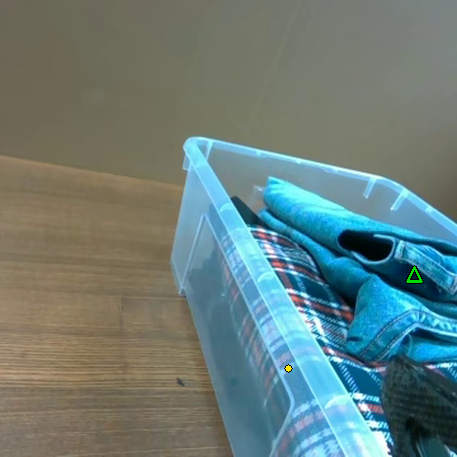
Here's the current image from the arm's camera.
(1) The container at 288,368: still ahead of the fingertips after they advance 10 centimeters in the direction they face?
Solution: No.
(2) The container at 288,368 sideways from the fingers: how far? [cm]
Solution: Right by 4.8 centimeters.
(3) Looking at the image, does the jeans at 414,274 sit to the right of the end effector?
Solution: Yes.
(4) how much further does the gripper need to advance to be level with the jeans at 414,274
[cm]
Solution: About 15.3 centimeters.
